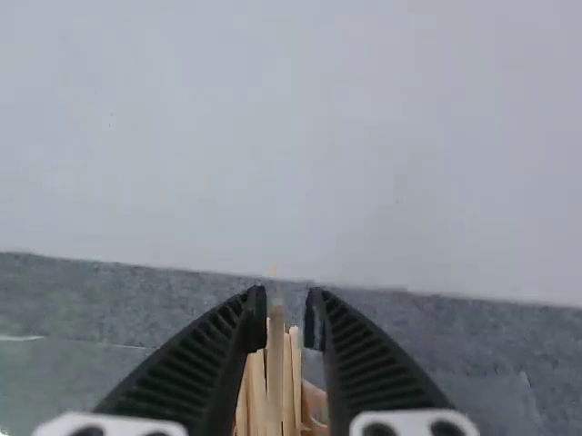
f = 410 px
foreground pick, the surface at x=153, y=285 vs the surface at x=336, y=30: the surface at x=336, y=30
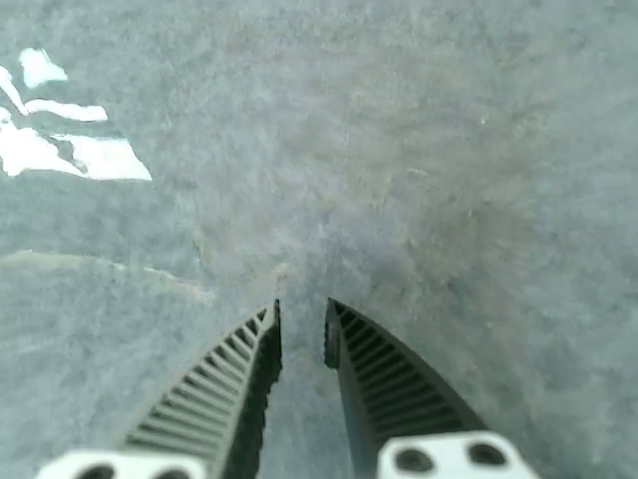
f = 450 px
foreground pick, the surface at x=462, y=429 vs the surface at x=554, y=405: the surface at x=462, y=429
